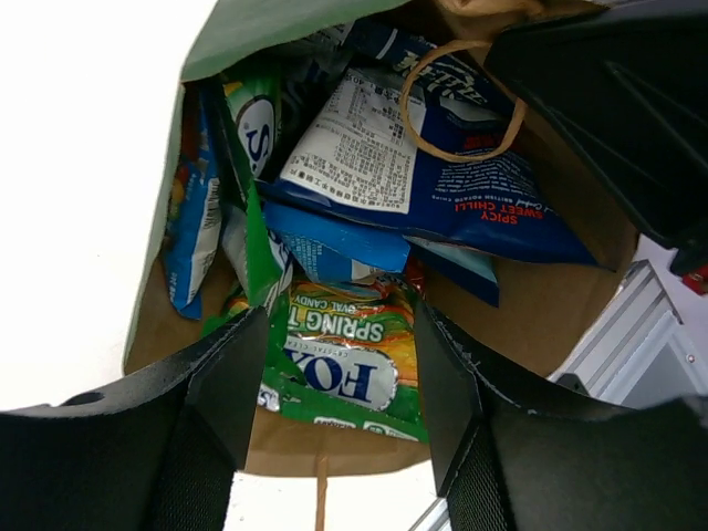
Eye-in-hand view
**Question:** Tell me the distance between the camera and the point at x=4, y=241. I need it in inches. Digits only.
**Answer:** 11.5

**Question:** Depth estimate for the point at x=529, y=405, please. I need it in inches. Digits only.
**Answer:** 2.8

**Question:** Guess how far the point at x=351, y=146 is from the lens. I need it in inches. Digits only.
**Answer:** 6.9

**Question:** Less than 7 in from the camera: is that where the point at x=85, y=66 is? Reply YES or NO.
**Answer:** NO

